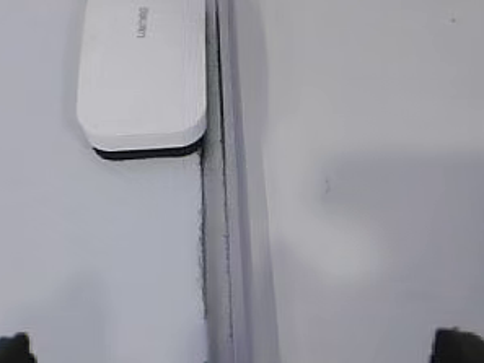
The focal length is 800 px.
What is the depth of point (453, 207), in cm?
37.3
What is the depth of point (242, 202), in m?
0.369
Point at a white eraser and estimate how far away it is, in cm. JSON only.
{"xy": [140, 82], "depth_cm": 38.1}
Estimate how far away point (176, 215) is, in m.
0.364
